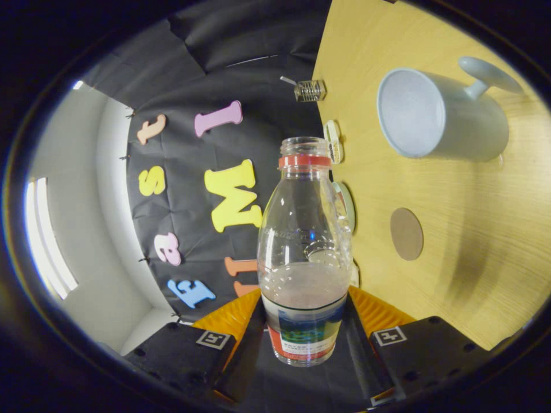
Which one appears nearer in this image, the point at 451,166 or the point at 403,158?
the point at 451,166

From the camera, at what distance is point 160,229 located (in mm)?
1130

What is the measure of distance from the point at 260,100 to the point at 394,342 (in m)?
1.08

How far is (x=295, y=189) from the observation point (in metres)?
0.10

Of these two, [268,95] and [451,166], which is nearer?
[451,166]

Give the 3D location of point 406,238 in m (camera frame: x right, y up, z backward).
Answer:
(0.239, -0.066, -0.281)

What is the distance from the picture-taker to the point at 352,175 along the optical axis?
20.68 inches

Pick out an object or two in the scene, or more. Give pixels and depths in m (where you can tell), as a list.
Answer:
- wooden table [503,241]
- clear plastic bottle [305,246]
- pale blue-grey cup [439,117]
- pale room wall [72,229]
- round brown coaster [407,233]: 0.277 m

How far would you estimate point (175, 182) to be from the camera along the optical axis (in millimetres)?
1044

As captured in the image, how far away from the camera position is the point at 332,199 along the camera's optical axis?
99 millimetres

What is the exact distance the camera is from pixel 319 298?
0.09 m

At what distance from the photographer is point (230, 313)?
0.320 feet

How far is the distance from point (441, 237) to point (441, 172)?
0.350ft

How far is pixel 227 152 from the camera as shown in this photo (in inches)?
36.28

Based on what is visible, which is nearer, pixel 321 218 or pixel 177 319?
pixel 321 218

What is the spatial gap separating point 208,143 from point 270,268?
102.6cm

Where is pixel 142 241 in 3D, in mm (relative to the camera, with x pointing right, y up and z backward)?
(-1085, -295, -1204)

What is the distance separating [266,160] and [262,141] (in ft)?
0.36
